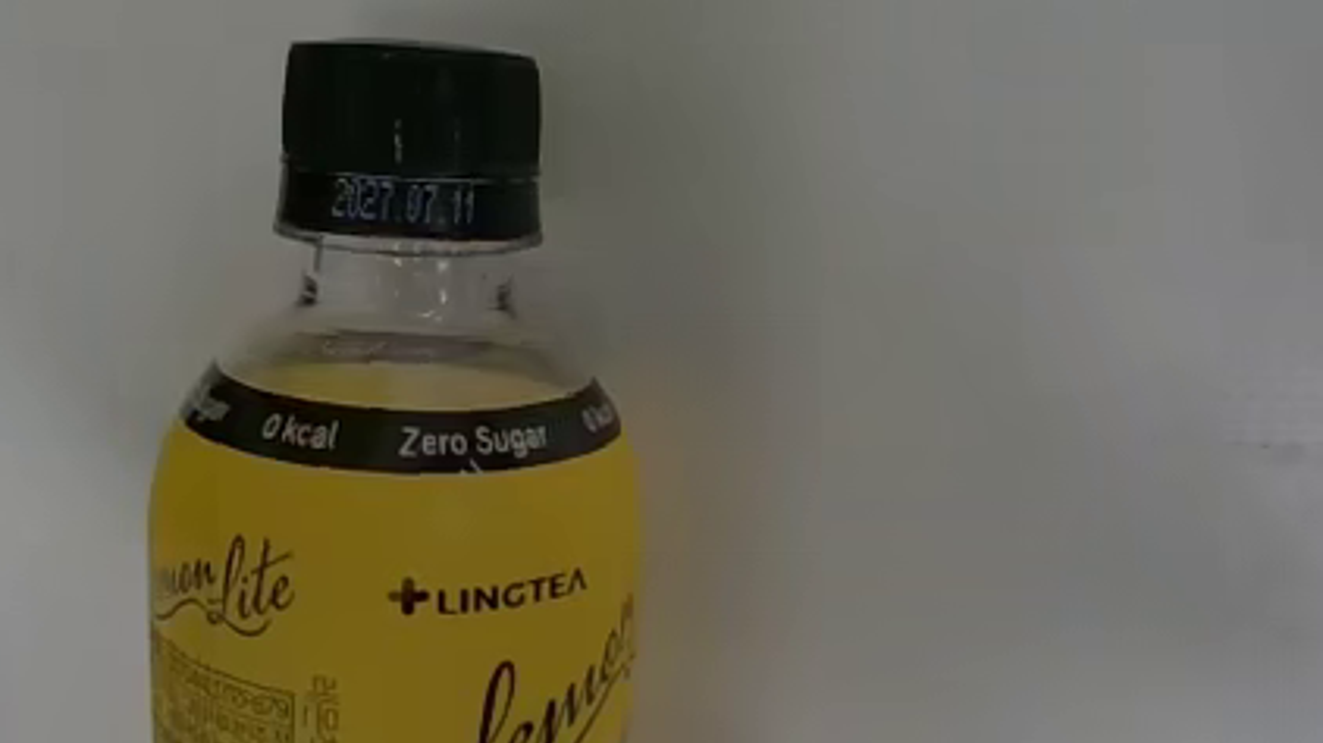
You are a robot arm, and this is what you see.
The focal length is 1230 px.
Is the width of the black cap above 2 cm? Format: JSON
Answer:
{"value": true}
What's the depth of the black cap in this frame (cm)? Format: JSON
Answer:
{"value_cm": 13.7}
